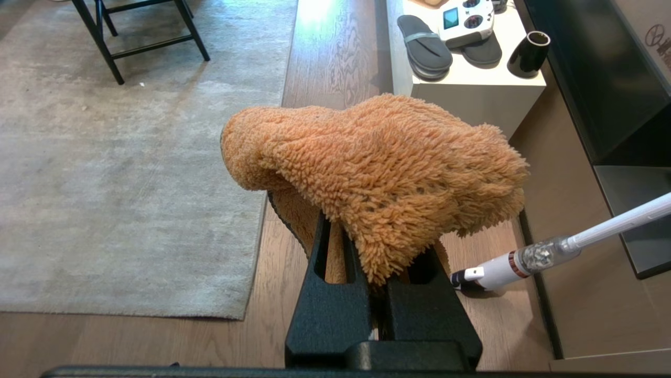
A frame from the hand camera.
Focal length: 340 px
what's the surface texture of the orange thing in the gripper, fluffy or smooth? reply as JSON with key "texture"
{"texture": "fluffy"}

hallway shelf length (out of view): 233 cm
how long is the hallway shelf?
233 cm

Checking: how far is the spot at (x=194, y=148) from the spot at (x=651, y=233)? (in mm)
1435

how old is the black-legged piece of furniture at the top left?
Can't tell its age from a photo.

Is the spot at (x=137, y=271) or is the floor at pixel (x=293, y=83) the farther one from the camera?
floor at pixel (x=293, y=83)

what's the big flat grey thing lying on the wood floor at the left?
a grey rug

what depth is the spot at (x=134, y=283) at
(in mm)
1082

